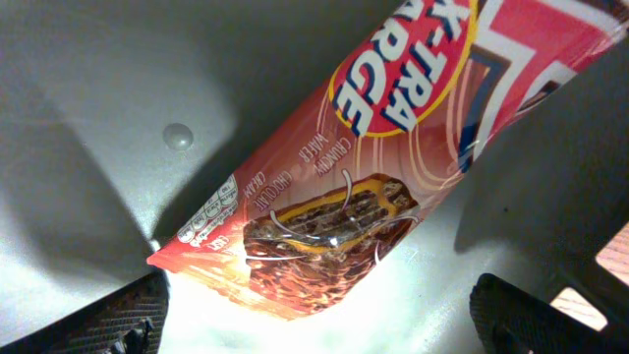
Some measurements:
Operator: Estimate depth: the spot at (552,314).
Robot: It's 6.7 cm away.
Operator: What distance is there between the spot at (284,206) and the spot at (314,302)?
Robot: Roughly 3.0 cm.
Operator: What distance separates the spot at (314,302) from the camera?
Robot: It's about 8.5 cm away.
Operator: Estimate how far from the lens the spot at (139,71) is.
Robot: 7.0 cm.
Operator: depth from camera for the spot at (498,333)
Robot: Roughly 8.3 cm from the viewpoint.
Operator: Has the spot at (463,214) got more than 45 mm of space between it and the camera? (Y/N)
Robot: Y
